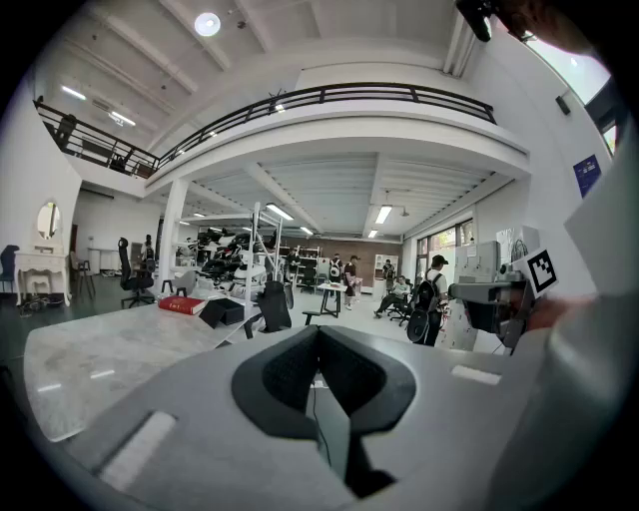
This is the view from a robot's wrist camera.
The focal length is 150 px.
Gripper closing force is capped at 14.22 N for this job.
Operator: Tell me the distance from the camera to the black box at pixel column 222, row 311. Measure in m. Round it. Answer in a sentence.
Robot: It's 0.7 m away.
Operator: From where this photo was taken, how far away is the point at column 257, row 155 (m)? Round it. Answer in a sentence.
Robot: It's roughly 1.7 m from the lens.
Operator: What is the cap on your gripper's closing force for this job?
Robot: 14.22 N
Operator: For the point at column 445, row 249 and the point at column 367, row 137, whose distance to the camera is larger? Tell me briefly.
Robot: The point at column 445, row 249, I'd say.
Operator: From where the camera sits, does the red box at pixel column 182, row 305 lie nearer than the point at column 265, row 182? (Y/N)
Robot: Y.
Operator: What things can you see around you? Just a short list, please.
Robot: Table, office chairs, mirror, white vanity, railing, people, ceiling lights
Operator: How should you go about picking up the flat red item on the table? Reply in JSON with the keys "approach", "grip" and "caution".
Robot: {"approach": "come in slowly from above the table", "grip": "close on two opposite edges if they fit between the fingers", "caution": "avoid knocking the dark object beside it"}
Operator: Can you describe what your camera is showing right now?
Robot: I see a bright, white-walled workspace with a railed upper level, a few people and office chairs in the background, and a pale table beyond my dark gripper fingers.
